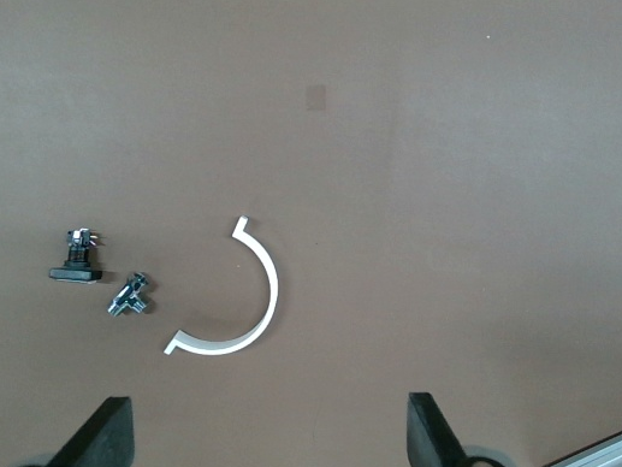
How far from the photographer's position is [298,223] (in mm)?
571

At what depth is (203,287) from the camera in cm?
57.7

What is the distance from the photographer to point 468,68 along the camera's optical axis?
0.55 metres

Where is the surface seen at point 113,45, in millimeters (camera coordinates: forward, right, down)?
(537, -231, -221)

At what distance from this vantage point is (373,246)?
0.58 m

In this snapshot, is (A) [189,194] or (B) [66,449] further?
(A) [189,194]

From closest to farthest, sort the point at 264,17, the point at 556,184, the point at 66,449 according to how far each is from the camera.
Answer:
the point at 66,449, the point at 264,17, the point at 556,184

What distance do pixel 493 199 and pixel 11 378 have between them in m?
0.65

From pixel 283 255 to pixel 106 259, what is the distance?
8.60 inches

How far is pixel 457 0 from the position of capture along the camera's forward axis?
541 mm

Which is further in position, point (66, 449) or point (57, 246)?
point (57, 246)

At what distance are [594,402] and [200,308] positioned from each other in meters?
0.53

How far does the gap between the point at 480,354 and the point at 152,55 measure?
1.792ft

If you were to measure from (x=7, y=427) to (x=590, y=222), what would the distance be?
78.6cm

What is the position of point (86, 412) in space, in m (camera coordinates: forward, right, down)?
(0.594, -0.290, 0.231)

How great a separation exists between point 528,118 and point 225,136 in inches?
14.37

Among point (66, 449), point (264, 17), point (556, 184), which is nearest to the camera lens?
point (66, 449)

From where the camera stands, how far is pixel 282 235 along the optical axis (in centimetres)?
57.2

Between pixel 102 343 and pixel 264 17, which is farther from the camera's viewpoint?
pixel 102 343

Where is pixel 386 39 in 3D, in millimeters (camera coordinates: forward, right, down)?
(544, 89, -228)

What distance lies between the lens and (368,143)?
1.839 feet

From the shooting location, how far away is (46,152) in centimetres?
55.1

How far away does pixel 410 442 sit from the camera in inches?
5.75
